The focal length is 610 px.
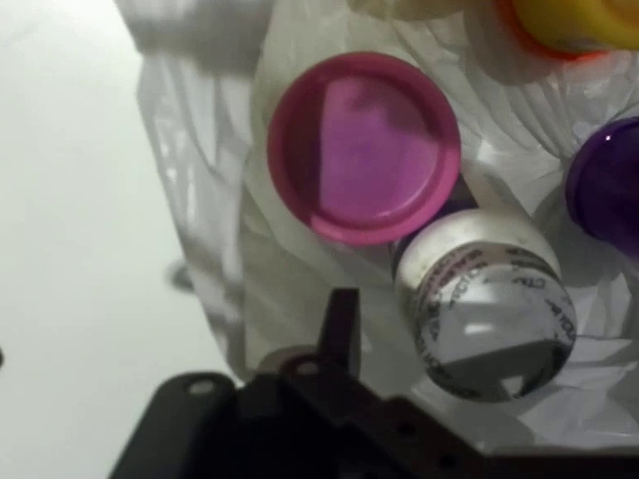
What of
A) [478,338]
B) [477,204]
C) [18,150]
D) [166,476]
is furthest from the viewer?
[18,150]

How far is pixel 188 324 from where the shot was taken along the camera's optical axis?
0.246 meters

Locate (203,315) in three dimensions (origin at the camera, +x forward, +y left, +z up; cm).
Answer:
(24.4, 4.4, -2.9)

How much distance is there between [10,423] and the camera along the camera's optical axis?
266 millimetres

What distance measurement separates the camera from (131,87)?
0.212 meters

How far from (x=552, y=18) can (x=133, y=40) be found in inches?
5.17

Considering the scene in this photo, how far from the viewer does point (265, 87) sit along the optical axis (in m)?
0.203

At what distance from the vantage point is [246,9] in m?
0.197

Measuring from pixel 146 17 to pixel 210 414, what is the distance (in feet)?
0.474

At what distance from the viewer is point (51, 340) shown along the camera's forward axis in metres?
0.250

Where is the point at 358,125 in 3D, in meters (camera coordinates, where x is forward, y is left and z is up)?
(0.155, -0.010, 0.029)

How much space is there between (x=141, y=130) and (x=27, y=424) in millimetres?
135

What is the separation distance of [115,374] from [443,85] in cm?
17.0

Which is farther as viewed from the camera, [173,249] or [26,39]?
[173,249]

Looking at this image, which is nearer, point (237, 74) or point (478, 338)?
point (478, 338)

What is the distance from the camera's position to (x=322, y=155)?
15.7 centimetres

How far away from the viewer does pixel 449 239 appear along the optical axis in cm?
15.0

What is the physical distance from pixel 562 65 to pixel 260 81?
101mm

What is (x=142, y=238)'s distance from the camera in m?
0.233

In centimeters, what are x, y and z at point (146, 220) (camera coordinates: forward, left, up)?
(23.0, 6.1, 0.7)

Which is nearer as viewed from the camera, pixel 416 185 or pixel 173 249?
pixel 416 185

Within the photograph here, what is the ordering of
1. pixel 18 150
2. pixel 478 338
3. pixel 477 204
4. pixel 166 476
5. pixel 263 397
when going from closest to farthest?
pixel 166 476 < pixel 263 397 < pixel 478 338 < pixel 477 204 < pixel 18 150

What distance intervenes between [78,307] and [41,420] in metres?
0.056
